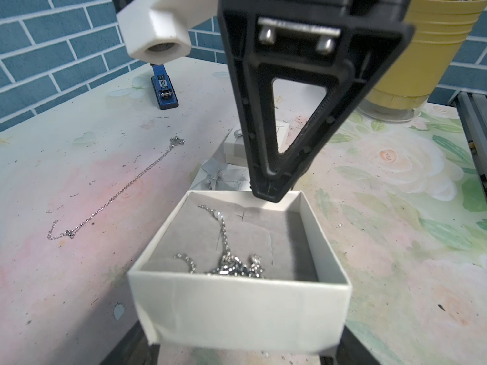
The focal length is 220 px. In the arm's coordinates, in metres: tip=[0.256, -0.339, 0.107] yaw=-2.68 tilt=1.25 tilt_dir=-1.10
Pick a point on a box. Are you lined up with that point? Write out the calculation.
Box: pixel (230, 142)
Spot straight below the gripper: (238, 353)
Offset right in the image ≈ -0.011 m
Offset up in the image ≈ 0.205 m
Image right, in the arm's axes = (cos(yaw), sin(yaw)) = (cos(-2.68), sin(-2.68)) = (-0.895, -0.445)
Image up, in the arm's axes = (-sin(yaw), cos(yaw)) = (0.445, -0.895)
Move = offset right × image right + offset up × image up = -0.011 × (-0.895, -0.445) + 0.205 × (0.445, -0.895) = (0.101, -0.179) m
Target = tip + move = (0.256, -0.339) + (0.101, -0.179) = (0.357, -0.518) m
Distance to move = √(0.101² + (-0.179)²) = 0.206 m
Lined up (within 0.02 m)? 0.206 ≥ 0.02, so no
